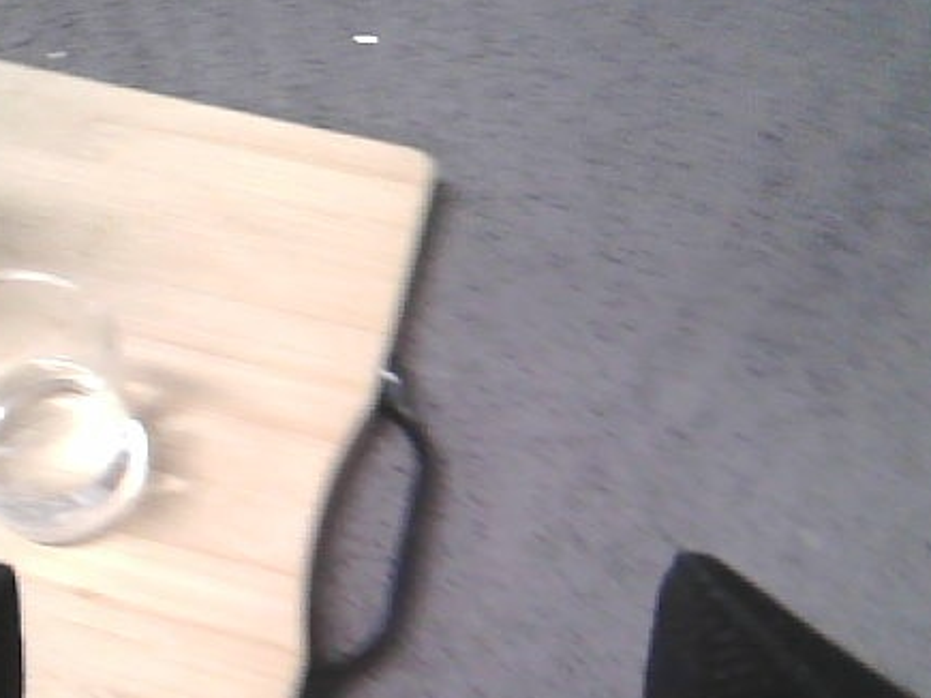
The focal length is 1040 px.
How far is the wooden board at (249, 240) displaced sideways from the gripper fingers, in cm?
Best guess: 3.1 cm left.
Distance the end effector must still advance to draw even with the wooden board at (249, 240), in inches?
Approx. 8.9 in.
